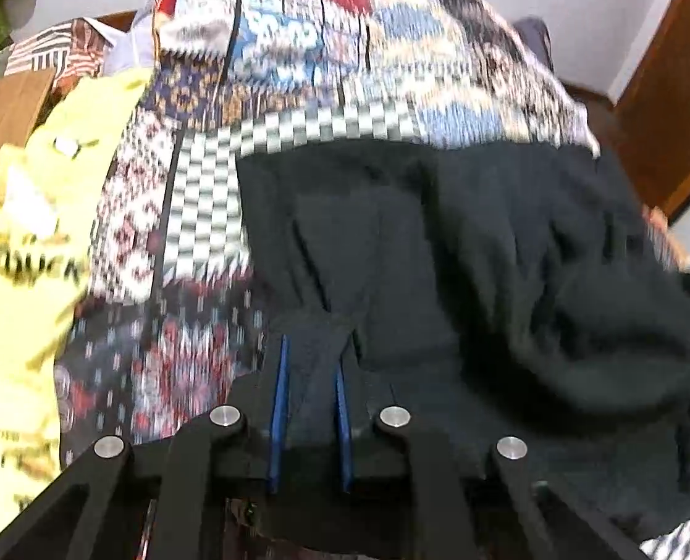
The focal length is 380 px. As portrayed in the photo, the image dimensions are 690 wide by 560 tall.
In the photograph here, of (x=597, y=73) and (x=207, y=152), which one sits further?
(x=597, y=73)

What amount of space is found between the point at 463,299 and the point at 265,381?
191 millimetres

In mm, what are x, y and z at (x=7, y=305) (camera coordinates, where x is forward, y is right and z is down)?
(204, -255, 27)

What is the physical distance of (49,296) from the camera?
0.219 metres

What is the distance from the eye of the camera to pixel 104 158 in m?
0.325

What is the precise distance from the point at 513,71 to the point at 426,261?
0.474 metres

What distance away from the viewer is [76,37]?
0.562 m

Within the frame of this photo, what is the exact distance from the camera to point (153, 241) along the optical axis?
310 mm

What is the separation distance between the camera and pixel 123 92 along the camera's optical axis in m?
0.361

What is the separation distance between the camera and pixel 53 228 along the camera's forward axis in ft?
0.816

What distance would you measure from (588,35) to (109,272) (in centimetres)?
219.3

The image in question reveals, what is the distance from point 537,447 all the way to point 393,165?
253 millimetres

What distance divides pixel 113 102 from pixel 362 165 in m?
0.310

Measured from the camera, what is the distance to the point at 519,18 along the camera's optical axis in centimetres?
128.3

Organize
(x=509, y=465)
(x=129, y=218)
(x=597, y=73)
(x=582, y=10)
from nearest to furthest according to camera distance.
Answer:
1. (x=509, y=465)
2. (x=129, y=218)
3. (x=582, y=10)
4. (x=597, y=73)

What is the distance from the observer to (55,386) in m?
0.204

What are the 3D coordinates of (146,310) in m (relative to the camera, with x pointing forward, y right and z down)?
(0.259, -0.149, 0.025)

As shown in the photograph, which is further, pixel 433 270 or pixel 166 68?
pixel 166 68

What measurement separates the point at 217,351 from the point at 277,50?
1.320 ft

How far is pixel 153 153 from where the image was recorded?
34.9 centimetres

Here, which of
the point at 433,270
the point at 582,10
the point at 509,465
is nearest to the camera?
the point at 509,465

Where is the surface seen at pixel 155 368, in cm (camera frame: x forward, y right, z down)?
(22.6, -12.4, 6.1)

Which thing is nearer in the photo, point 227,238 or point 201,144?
point 227,238
